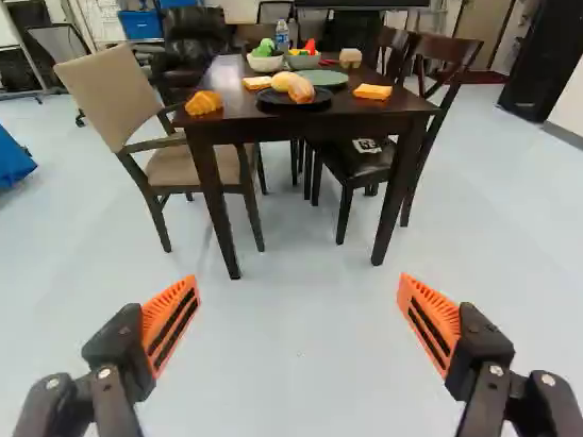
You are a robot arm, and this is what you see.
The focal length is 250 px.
the dark wooden tabletop at column 268, row 125 depth:
76cm
which farther the dark plate at column 315, row 103 vs the pale bowl at column 266, row 63:
The pale bowl
farther from lens, the empty green plate at column 322, row 77 or the croissant at column 203, row 103:
The empty green plate
the croissant at column 203, row 103–the pale bowl at column 266, row 63 distance:
56cm
the beige armchair at column 114, row 87 observed depth:
97cm
